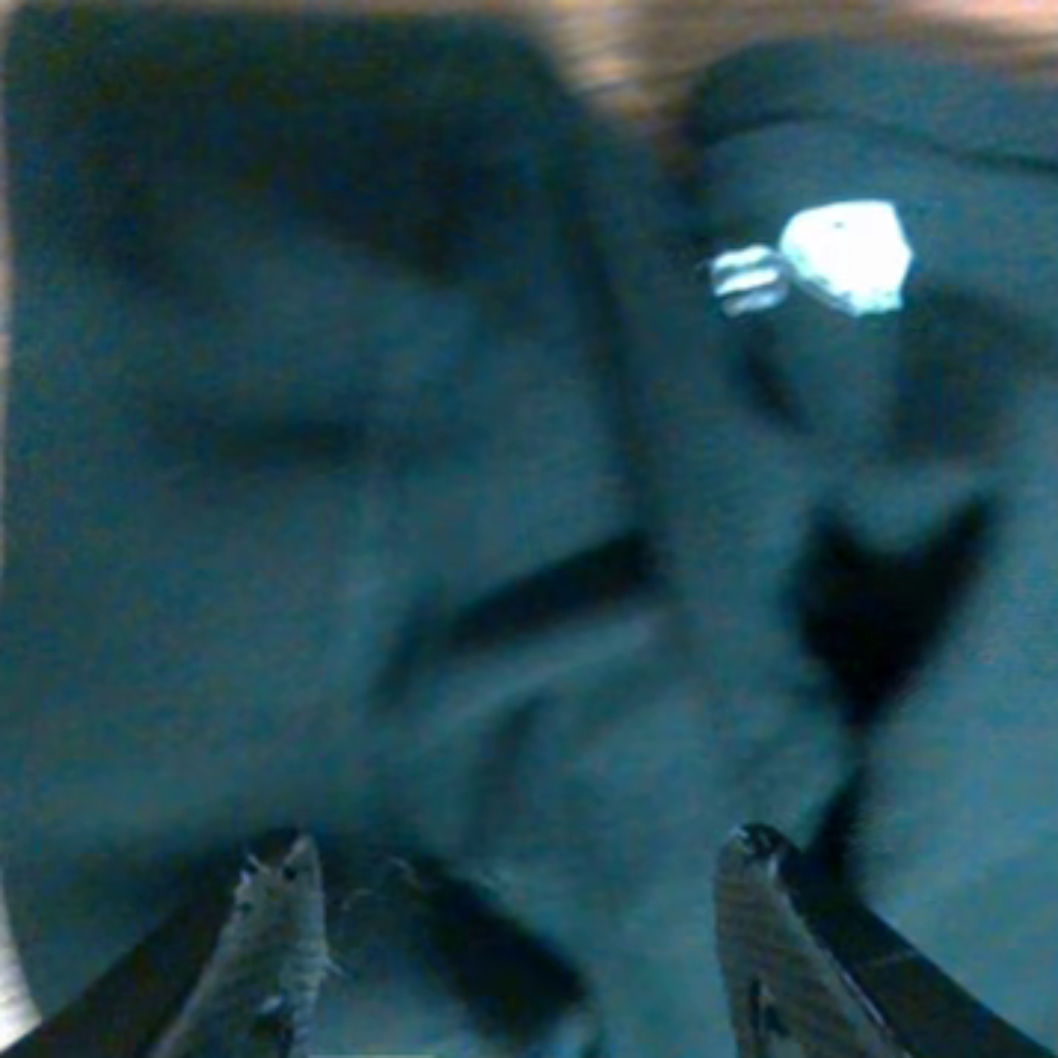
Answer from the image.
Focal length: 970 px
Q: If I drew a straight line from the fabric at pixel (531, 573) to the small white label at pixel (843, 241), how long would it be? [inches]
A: 3.0
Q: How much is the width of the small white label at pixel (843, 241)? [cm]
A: 2.0
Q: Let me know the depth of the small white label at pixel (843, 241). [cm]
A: 15.6
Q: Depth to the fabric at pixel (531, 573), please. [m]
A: 0.175
